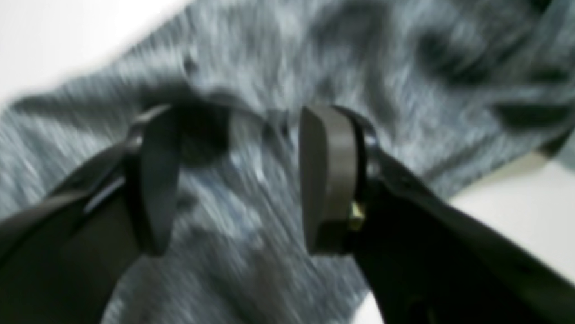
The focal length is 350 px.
Query: From where this photo was taken, how far away is the surface at (x=116, y=50)? Tell me briefly.
Result: Depth: 167 millimeters.
Query: Tell me the distance from the camera to the surface at (x=213, y=253). Answer in a sentence.
Result: The camera is 150 millimeters from the surface at (x=213, y=253).
Query: For this image, determine the depth of the surface at (x=71, y=28). Tell me briefly.
Result: Close to 165 millimeters.
